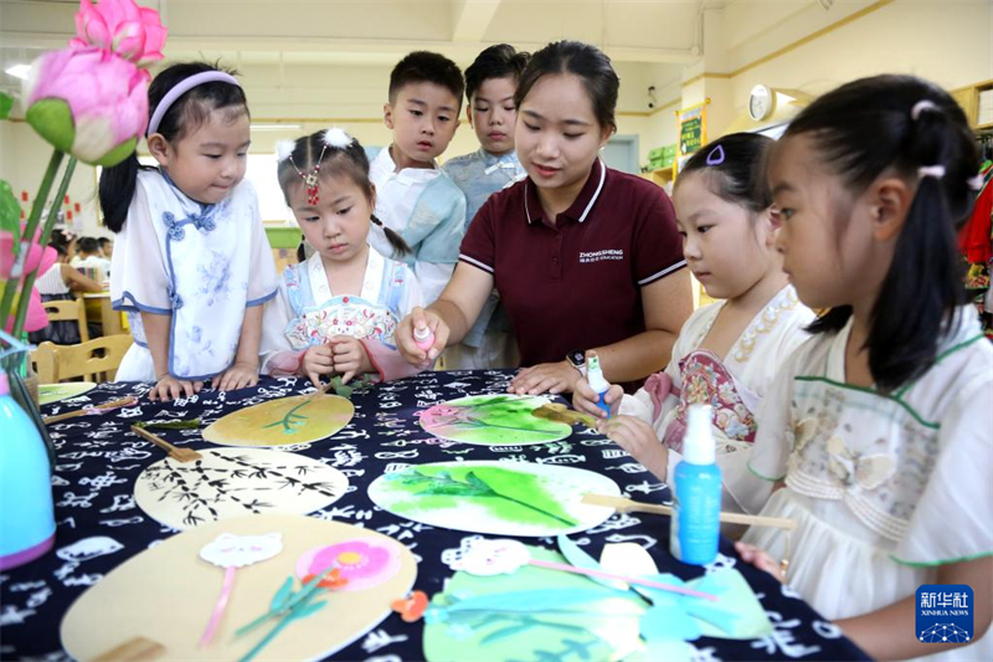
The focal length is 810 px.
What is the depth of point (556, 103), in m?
1.34
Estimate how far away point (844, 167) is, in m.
0.78
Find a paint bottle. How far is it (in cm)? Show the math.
Position in the image: (696, 493)
Endpoints: (694, 564), (700, 405)
Apparent span = √((700 - 694)² + (564 - 405)²) = 159 px
True span ≈ 13.4 cm
Depth = focal length × true span / apparent span = 810 × 13.4 / 159 = 68.3 cm
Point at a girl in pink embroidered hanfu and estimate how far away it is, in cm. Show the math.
Position in the image: (720, 328)
Endpoints: (668, 480), (760, 137)
Apparent span = √((760 - 668)² + (480 - 137)²) = 355 px
True span ≈ 48.2 cm
Depth = focal length × true span / apparent span = 810 × 48.2 / 355 = 110.0 cm
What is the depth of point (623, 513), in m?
0.77
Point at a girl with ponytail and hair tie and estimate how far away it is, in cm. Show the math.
Position in the image: (189, 239)
Endpoints: (189, 395), (191, 62)
Apparent span = √((191 - 189)² + (395 - 62)²) = 333 px
True span ≈ 55.8 cm
Depth = focal length × true span / apparent span = 810 × 55.8 / 333 = 135.7 cm
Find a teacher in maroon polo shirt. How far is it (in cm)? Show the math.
Position in the image: (567, 242)
Endpoints: (562, 391), (575, 41)
Apparent span = √((575 - 562)² + (391 - 41)²) = 350 px
True span ≈ 62.5 cm
Depth = focal length × true span / apparent span = 810 × 62.5 / 350 = 144.6 cm
